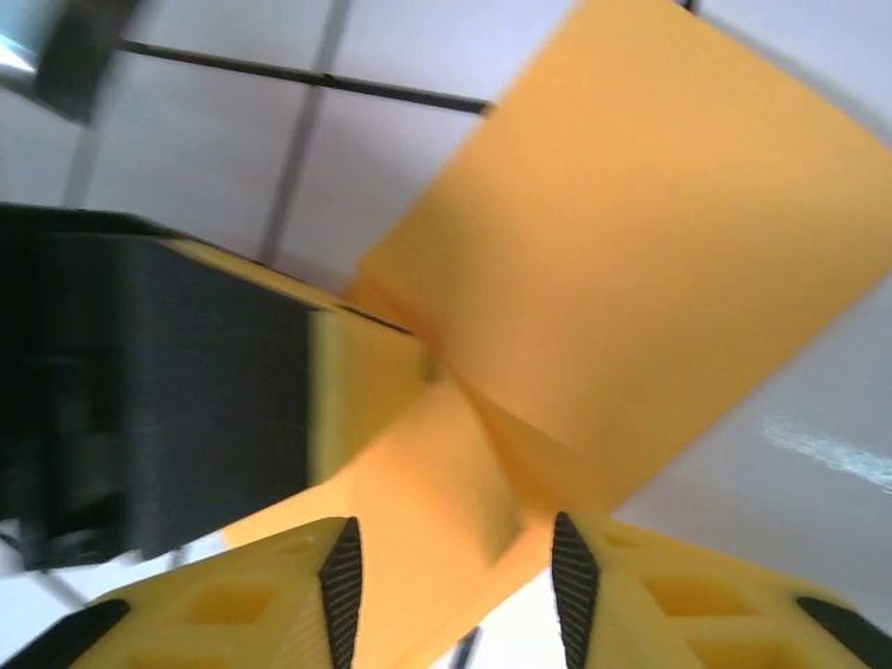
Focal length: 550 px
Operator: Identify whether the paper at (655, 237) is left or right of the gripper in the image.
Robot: right
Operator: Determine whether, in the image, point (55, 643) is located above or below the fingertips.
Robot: below
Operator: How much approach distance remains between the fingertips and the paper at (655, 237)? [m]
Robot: 0.059 m
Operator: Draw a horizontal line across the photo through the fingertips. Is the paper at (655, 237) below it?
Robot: no
